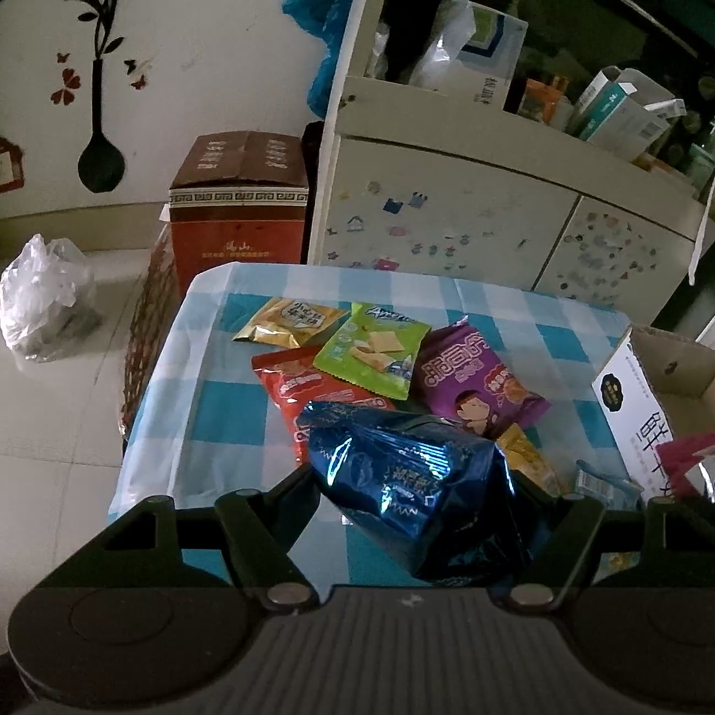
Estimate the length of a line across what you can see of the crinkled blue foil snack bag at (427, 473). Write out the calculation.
True span ~ 4.3 cm
Endpoints: (370, 537), (466, 431)
Span in pixels = sqrt((466 - 370)**2 + (537 - 431)**2) = 143 px
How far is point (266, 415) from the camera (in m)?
0.28
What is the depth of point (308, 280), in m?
0.40
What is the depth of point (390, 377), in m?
0.29
